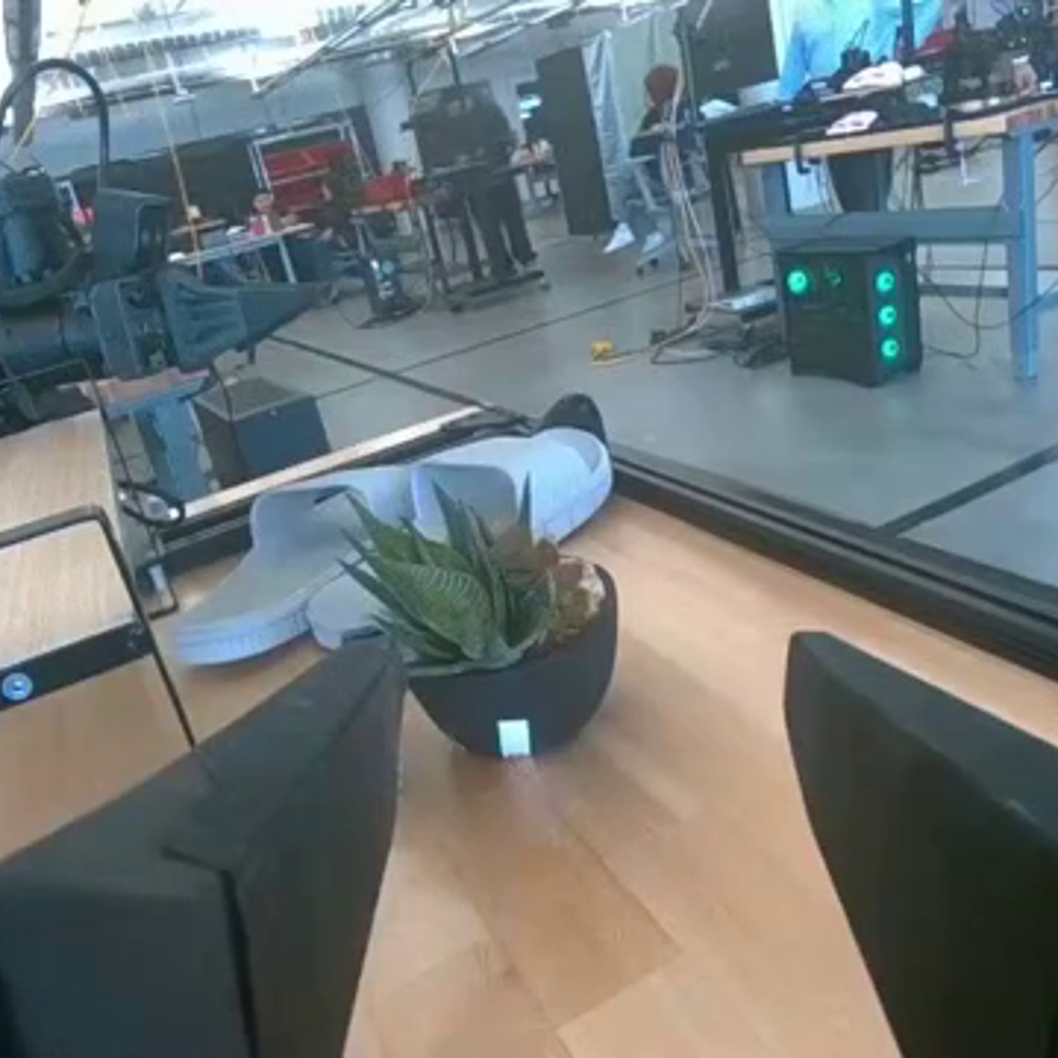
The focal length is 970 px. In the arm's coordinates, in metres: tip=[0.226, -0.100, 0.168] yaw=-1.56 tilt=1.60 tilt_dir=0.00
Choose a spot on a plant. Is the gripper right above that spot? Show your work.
Plant: pixel (477, 603)
Where the gripper would land: below the image
Gap right in the image ≈ -0.049 m
Gap up in the image ≈ 0.250 m
Image right, in the arm's axes = (cos(yaw), sin(yaw)) = (cos(-1.56), sin(-1.56)) = (0.011, -1.000)
Image up, in the arm's axes = (-sin(yaw), cos(yaw)) = (1.000, 0.011)
Move = gap right × image right + gap up × image up = -0.049 × (0.011, -1.000) + 0.250 × (1.000, 0.011) = (0.249, 0.052) m
Goal = tip + move = (0.226, -0.100) + (0.249, 0.052) = (0.475, -0.048) m
Distance to move = √(0.249² + 0.052²) = 0.254 m
Lined up (within 0.02 m)? 0.254 ≥ 0.02, so no
